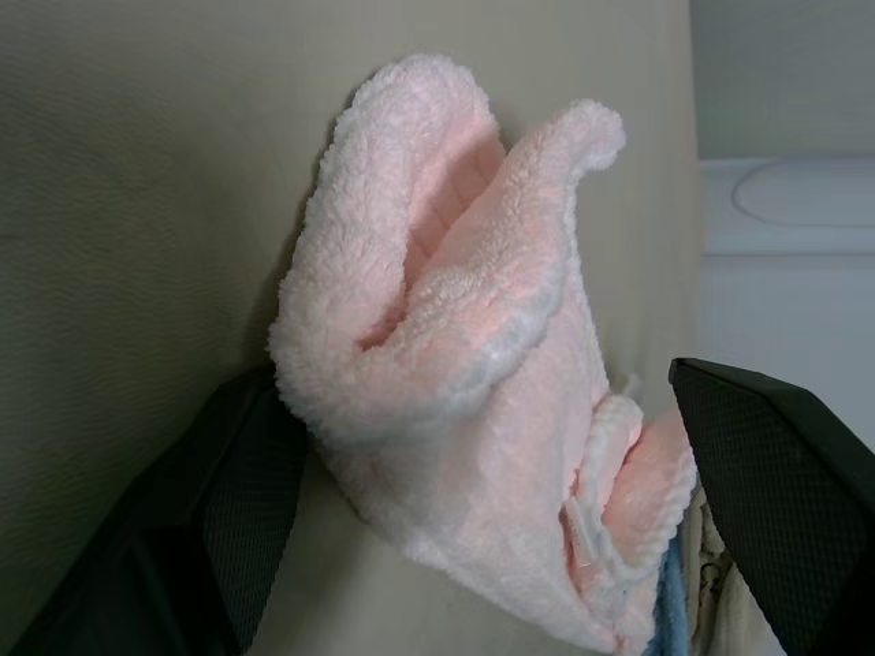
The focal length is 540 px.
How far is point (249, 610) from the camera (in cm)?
6.8
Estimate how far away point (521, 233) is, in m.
0.08
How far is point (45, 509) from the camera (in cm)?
6.2
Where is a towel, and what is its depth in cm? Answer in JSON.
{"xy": [435, 354], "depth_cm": 6.7}
